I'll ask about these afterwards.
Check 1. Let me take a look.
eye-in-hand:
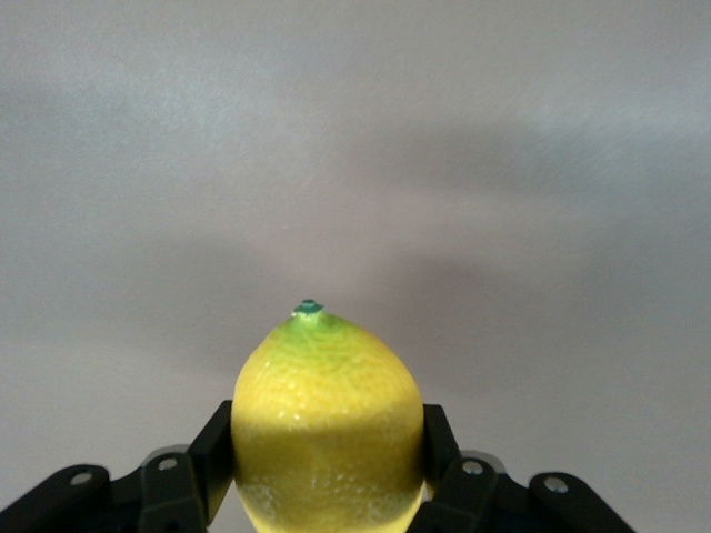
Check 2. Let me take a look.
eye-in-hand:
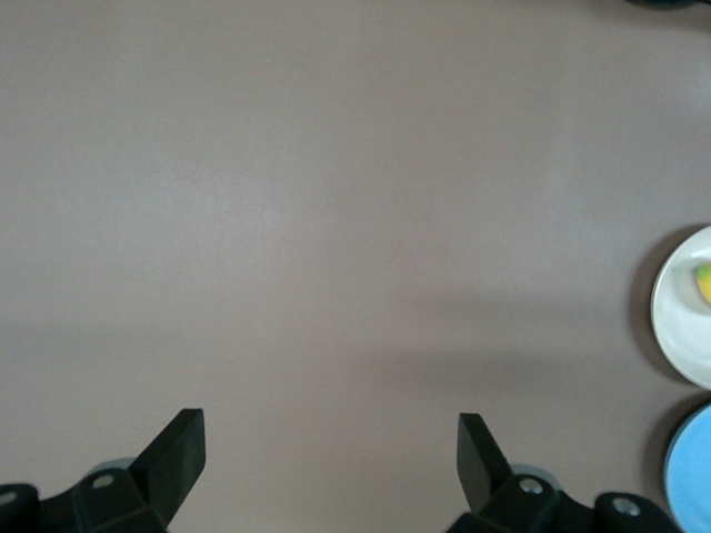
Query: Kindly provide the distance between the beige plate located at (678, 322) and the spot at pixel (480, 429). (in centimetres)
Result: 49.8
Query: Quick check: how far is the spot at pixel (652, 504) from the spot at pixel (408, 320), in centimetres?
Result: 40.3
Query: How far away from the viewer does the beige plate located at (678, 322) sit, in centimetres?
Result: 50.2
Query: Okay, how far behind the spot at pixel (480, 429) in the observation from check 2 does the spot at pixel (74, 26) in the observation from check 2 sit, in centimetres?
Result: 34.4
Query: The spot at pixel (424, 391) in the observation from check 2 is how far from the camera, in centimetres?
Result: 50.3
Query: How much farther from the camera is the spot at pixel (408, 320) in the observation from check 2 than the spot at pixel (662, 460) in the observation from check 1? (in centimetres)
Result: 23.1
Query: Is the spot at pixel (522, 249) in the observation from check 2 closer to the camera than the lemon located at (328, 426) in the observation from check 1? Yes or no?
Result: no
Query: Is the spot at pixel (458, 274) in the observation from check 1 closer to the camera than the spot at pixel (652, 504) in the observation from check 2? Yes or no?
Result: no
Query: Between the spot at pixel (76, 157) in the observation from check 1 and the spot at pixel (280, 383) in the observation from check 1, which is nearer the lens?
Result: spot at pixel (280, 383) in the observation from check 1
